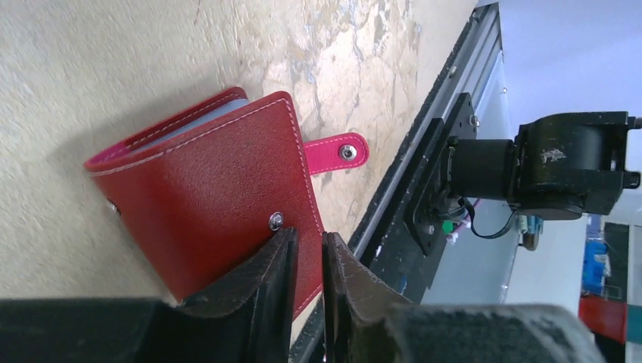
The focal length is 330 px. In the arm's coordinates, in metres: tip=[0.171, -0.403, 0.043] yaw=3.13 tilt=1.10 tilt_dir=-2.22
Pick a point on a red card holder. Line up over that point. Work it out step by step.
Red card holder: pixel (197, 188)
Going straight down, the gripper lands at: (303, 235)
Error right in the picture: about -0.050 m
Error up in the picture: about 0.023 m
Picture right, in the arm's axes = (cos(yaw), sin(yaw)) = (cos(3.13), sin(3.13)) = (-1.000, 0.012)
Picture up, in the arm's axes = (-sin(yaw), cos(yaw)) = (-0.012, -1.000)
Move = error right * picture right + error up * picture up = -0.050 * (-1.000, 0.012) + 0.023 * (-0.012, -1.000) = (0.050, -0.024) m
Target = tip + move = (0.171, -0.403) + (0.050, -0.024) = (0.221, -0.427) m
Length of the move = sqrt(0.050^2 + (-0.024)^2) = 0.055 m
Lined up before the move (within 0.02 m)? 0.055 >= 0.02, so no
